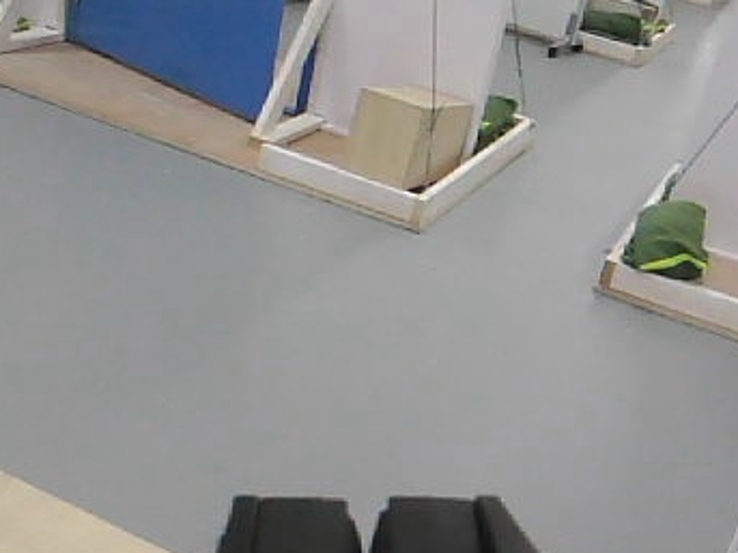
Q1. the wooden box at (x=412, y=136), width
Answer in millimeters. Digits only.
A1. 288

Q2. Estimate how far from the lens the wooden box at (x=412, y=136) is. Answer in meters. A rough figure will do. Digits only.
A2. 2.96

